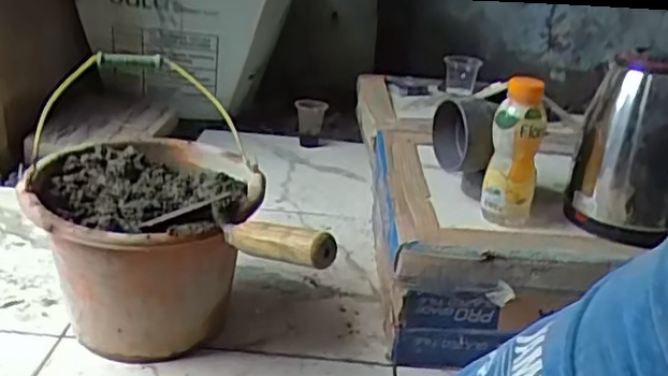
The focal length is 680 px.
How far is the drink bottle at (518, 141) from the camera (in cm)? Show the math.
Opposite edges: (528, 76), (503, 225)
Real size: about 17.9 cm
Size in pixels = sqrt((528 - 503)^2 + (225 - 76)^2) = 151 px
Depth = focal length * real size / size in pixels = 680 * 17.9 / 151 = 80.6 cm
